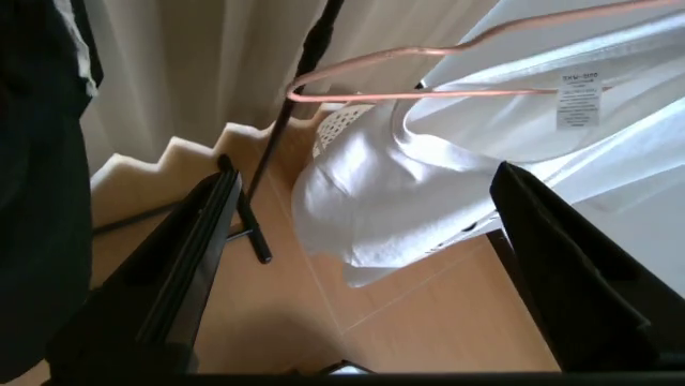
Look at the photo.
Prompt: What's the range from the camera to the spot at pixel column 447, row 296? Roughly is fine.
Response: 1.4m

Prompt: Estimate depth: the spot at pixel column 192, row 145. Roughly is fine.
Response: 1.2m

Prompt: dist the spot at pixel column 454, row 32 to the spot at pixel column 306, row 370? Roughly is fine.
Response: 1.3m

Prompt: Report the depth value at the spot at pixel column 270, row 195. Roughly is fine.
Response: 1.2m

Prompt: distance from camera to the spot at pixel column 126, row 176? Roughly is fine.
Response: 1.1m

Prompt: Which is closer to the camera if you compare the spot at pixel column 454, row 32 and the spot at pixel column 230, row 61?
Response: the spot at pixel column 230, row 61

